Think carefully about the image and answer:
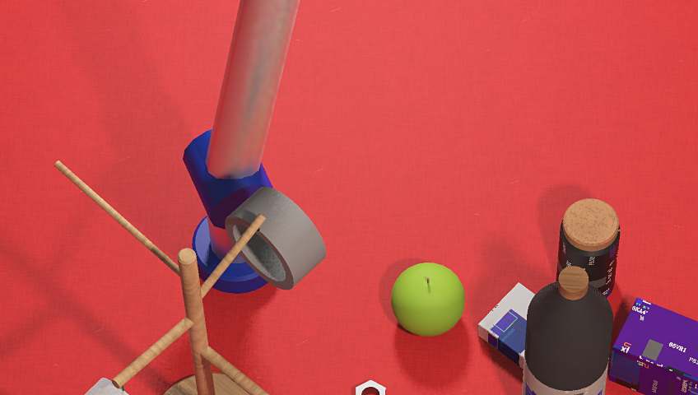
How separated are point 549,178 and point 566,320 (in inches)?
16.90

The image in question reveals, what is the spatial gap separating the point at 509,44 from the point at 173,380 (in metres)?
0.586

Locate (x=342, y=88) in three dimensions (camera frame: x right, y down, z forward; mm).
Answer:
(-8, -128, 3288)

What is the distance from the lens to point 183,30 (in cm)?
333.7

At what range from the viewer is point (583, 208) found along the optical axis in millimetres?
3038

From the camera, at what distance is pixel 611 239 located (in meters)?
3.023

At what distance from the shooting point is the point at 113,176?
323.2 centimetres

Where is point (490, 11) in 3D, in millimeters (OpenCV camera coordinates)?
(168, -221, 3341)

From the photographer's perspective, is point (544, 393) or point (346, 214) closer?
point (544, 393)

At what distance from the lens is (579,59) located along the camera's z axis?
10.833 ft

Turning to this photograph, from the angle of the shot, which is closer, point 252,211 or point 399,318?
point 252,211

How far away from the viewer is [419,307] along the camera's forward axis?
10.025 ft

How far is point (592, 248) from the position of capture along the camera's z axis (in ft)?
9.911

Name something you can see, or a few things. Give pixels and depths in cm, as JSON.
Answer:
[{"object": "bottle", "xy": [567, 338], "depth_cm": 282.3}]

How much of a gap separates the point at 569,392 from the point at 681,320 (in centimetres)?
19.5

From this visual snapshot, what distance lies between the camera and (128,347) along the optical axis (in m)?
3.114

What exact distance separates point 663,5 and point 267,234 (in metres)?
0.735

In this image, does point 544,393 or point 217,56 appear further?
point 217,56
